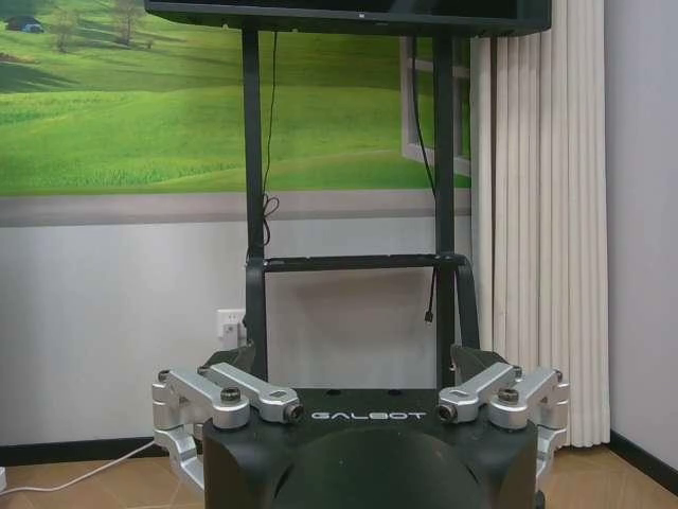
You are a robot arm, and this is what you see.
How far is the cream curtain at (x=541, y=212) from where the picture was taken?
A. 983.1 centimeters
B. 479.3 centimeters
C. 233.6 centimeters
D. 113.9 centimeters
D

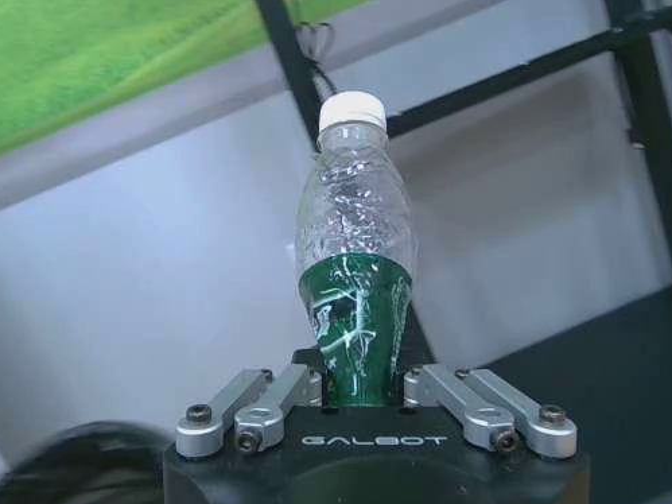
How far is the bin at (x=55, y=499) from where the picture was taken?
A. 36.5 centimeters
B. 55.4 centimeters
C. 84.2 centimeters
A

